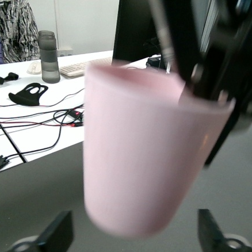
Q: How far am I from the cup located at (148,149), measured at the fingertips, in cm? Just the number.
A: 6.3
